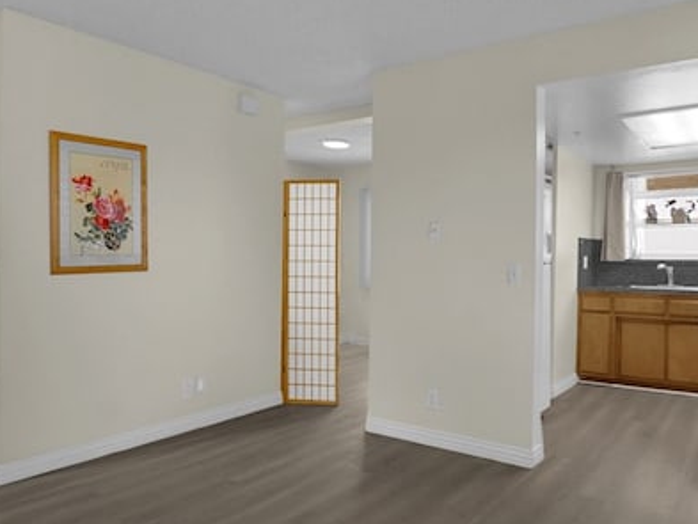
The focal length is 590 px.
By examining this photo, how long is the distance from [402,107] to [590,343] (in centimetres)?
322

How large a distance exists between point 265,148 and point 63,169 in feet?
5.46

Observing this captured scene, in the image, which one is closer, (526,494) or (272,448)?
(526,494)

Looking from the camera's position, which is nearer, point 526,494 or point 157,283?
point 526,494

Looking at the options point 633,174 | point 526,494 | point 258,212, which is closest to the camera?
point 526,494

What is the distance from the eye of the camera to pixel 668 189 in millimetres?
6101

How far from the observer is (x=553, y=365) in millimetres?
5141

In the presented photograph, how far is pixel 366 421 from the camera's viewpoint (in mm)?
4314

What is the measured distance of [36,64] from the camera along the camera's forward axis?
342 centimetres

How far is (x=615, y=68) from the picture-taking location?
315 cm

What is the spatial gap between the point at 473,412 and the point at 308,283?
6.72 ft

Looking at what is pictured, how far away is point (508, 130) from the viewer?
11.7ft

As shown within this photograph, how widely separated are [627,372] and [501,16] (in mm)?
3814

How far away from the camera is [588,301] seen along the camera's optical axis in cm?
573

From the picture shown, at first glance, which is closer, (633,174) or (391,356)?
(391,356)

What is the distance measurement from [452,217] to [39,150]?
8.05 ft

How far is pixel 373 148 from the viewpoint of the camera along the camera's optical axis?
420 cm

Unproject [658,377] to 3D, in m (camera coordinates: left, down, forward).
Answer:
(-2.90, 1.08, 5.34)

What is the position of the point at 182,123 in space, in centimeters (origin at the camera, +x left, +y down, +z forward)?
(114, -96, 420)

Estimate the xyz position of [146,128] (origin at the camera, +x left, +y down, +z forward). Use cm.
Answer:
(131, -87, 398)

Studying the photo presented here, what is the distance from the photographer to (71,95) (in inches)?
141

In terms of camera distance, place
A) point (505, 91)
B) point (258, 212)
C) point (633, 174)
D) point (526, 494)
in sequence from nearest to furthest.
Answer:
point (526, 494) → point (505, 91) → point (258, 212) → point (633, 174)

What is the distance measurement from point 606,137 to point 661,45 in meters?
1.90
